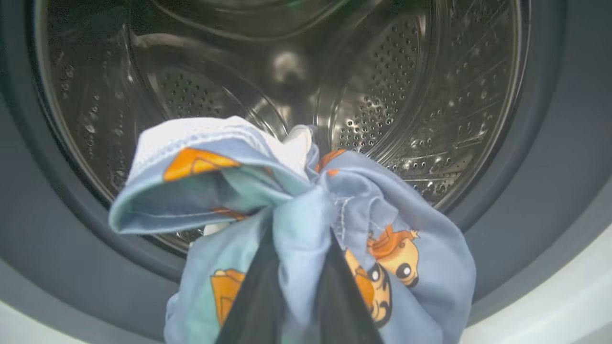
[INFO] depth to the spot at [49, 276]: 11.5cm.
[INFO] depth to the spot at [47, 267]: 11.6cm.
